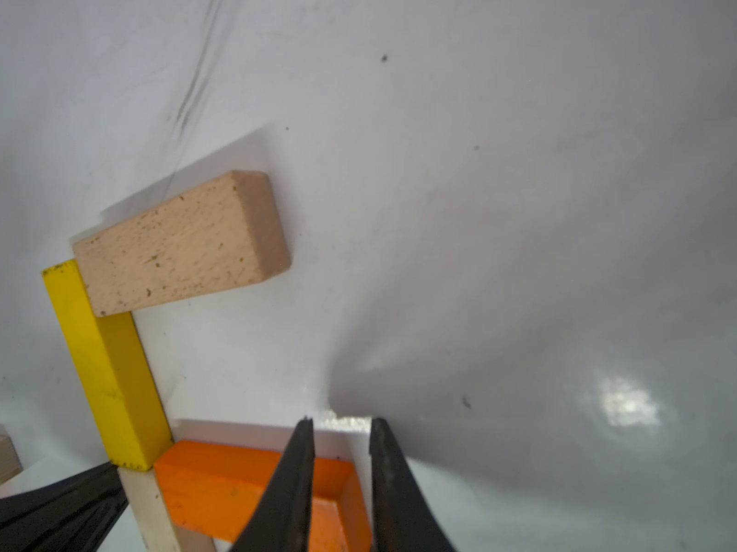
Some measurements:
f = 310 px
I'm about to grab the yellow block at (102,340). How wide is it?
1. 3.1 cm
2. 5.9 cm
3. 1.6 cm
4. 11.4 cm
1. 3.1 cm
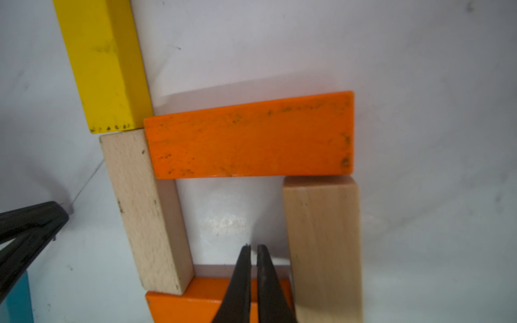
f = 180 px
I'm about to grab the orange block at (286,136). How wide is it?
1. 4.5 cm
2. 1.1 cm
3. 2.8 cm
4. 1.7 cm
3. 2.8 cm
